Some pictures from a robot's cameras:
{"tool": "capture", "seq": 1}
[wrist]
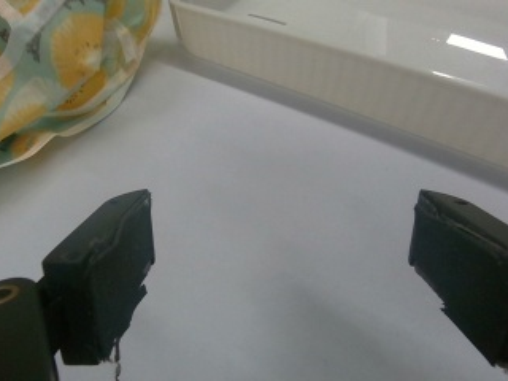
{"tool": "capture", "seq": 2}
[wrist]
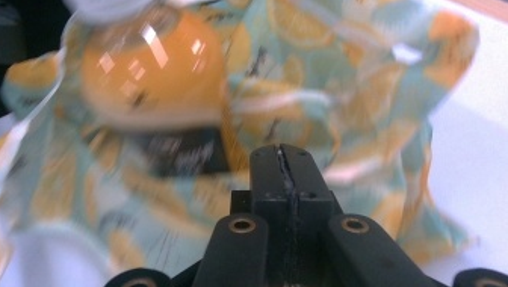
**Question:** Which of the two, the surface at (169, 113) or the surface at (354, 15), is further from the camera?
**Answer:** The surface at (354, 15).

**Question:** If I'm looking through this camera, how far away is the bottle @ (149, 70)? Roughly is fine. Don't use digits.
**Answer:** Twelve centimetres.

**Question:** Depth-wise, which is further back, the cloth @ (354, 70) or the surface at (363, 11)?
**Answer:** The cloth @ (354, 70).

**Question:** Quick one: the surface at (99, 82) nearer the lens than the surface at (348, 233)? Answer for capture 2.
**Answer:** No.

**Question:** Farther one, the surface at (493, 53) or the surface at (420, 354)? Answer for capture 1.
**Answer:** The surface at (493, 53).

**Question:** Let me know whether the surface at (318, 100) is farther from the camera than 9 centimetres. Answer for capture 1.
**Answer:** Yes.

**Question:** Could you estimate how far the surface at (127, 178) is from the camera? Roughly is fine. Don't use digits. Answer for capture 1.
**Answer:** Eighteen centimetres.

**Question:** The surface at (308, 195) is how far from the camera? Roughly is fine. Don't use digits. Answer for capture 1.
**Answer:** Eighteen centimetres.

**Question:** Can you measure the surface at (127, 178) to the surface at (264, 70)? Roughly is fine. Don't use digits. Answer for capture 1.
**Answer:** Eleven centimetres.

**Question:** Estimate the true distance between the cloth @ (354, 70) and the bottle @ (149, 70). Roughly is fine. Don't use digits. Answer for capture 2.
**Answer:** Eleven centimetres.

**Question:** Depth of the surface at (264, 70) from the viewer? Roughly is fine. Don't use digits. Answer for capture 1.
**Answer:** Twenty-two centimetres.

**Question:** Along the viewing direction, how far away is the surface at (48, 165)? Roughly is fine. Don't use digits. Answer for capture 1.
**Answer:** Nineteen centimetres.

